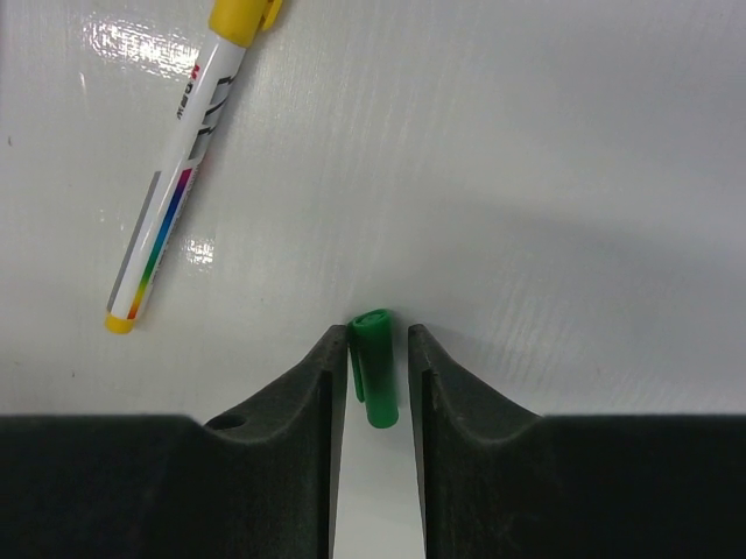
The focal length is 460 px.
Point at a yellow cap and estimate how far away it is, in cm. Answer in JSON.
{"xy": [237, 20], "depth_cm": 11.2}
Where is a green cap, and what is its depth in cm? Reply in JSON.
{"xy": [368, 332], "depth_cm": 14.2}
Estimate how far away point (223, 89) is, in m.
0.121
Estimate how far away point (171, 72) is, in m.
0.125
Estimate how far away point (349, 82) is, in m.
0.123
